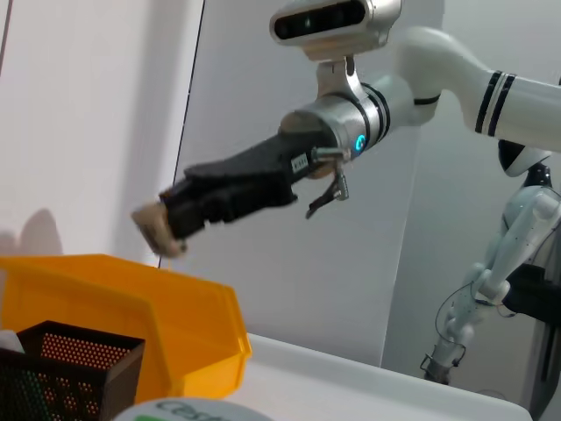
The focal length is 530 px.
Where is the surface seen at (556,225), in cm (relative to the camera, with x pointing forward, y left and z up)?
(169.5, -88.5, -4.1)

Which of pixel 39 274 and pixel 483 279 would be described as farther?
pixel 483 279

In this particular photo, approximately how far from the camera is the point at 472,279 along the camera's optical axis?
1841 millimetres

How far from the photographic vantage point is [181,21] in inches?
33.90

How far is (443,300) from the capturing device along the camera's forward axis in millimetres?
2153

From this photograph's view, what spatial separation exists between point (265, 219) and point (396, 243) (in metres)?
0.214

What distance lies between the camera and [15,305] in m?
0.495

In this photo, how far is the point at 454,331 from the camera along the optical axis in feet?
5.869

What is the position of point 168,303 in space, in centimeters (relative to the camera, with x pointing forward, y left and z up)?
(57.0, 11.3, -9.6)

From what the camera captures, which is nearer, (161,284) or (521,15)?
(161,284)

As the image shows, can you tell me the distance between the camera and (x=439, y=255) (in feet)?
7.046

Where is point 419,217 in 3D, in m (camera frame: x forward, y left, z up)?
(2.177, -0.589, -0.018)

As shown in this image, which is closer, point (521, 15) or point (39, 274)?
point (39, 274)

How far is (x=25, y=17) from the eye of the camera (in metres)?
0.566

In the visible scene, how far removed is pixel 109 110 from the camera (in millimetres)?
724

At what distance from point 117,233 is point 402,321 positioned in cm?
163.0

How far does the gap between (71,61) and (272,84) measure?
0.341 m

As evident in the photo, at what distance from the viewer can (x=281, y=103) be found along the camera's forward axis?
87.9 cm

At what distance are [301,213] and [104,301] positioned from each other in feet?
1.513

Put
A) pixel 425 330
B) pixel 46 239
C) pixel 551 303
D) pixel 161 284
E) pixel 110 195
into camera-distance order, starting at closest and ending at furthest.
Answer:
pixel 161 284 → pixel 46 239 → pixel 110 195 → pixel 551 303 → pixel 425 330

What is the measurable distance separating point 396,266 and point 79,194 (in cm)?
47.7

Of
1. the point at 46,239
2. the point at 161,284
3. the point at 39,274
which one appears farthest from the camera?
the point at 46,239

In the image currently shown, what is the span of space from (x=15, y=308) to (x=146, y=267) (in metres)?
0.138
